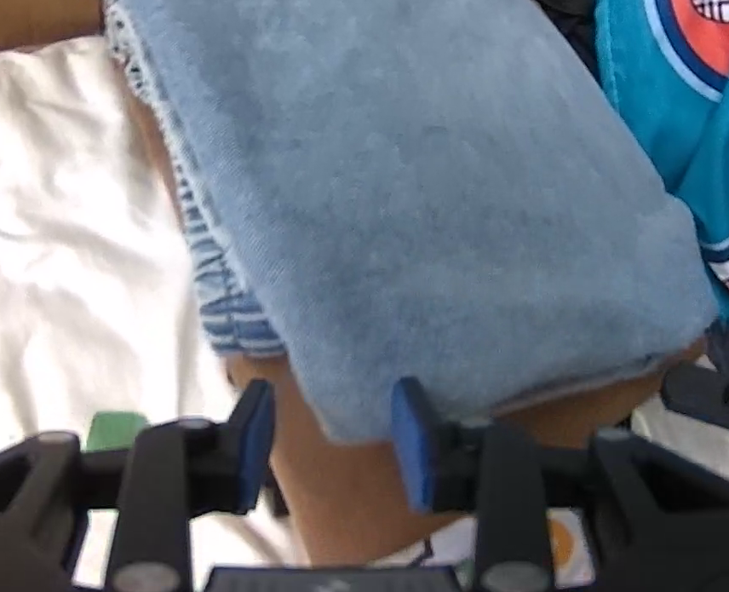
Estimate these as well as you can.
Measured from the camera, the surface at [14, 424] is 25.1 centimetres away.
Measured from the camera, the surface at [574, 88] is 30.6 centimetres away.
Measured from the camera, the surface at [379, 430] is 16.3 centimetres away.
Measured from the camera, the surface at [234, 192] is 18.6 centimetres away.
Measured from the camera, the surface at [270, 530] is 25.7 centimetres away.
Measured from the camera, the surface at [604, 313] is 21.3 centimetres away.
distance from the surface at [92, 295] to the surface at [270, 530] is roughly 14.4 centimetres
Measured point to point, the surface at [14, 424] and the surface at [234, 192] are 16.5 centimetres apart.
